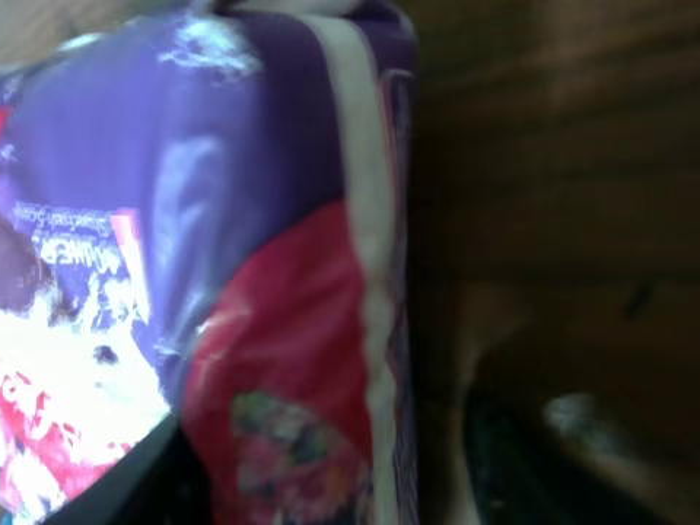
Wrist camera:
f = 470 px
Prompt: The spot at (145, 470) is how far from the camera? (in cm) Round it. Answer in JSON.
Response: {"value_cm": 6}

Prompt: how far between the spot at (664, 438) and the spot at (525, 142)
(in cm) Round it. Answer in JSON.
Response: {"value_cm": 5}

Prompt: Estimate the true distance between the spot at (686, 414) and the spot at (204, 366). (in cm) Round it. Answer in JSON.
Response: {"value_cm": 7}

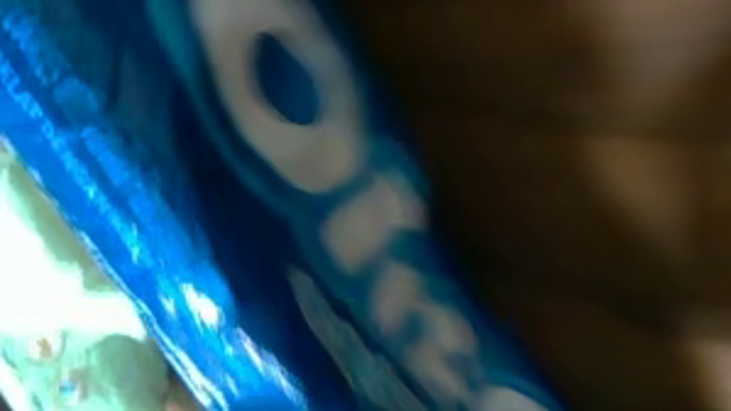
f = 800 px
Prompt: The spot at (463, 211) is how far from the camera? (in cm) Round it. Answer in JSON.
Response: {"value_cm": 12}

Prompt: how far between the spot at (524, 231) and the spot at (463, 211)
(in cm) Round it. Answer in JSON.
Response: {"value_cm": 1}

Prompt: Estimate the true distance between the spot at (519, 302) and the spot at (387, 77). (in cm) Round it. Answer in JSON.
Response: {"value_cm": 4}

